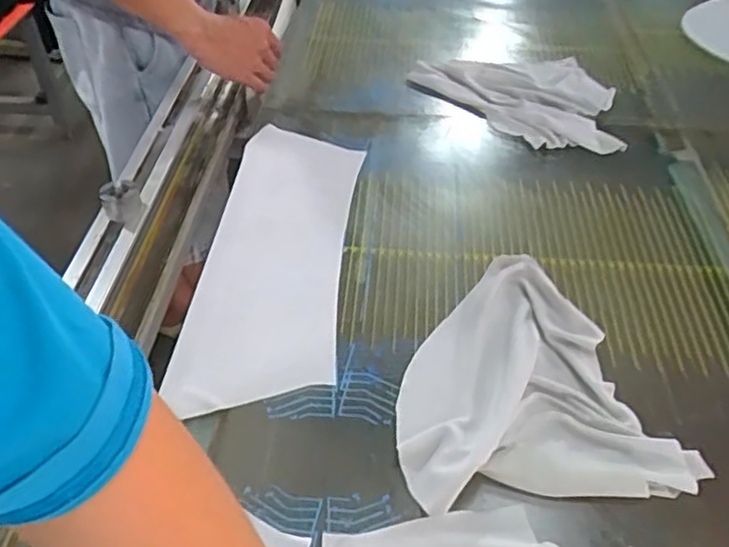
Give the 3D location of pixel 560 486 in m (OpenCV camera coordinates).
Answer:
(0.154, 0.167, 0.528)

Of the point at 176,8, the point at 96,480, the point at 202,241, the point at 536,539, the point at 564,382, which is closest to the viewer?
the point at 96,480

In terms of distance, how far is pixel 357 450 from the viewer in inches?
21.82

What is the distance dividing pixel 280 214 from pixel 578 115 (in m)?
0.43

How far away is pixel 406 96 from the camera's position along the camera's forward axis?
1006mm

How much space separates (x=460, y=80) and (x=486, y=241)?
368mm

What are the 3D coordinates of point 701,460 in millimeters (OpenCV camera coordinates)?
(271, 150, 540)

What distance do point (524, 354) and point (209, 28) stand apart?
57.6 centimetres

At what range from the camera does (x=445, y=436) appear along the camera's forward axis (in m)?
0.55

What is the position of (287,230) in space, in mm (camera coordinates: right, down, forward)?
(-89, -50, 776)

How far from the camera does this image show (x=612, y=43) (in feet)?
3.58

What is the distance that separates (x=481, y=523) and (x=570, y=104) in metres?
0.64

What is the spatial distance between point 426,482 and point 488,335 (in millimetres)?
174

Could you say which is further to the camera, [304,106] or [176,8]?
[304,106]

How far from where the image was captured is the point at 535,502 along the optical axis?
0.52 m

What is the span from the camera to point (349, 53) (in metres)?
1.06

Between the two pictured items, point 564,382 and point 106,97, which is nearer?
point 564,382

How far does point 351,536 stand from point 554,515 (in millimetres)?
156

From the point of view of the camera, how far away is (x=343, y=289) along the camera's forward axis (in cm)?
69.9

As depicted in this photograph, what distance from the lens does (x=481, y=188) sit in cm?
83.5

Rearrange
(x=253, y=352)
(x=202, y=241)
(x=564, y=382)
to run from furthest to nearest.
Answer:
(x=202, y=241)
(x=253, y=352)
(x=564, y=382)

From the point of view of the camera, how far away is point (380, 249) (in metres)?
0.73
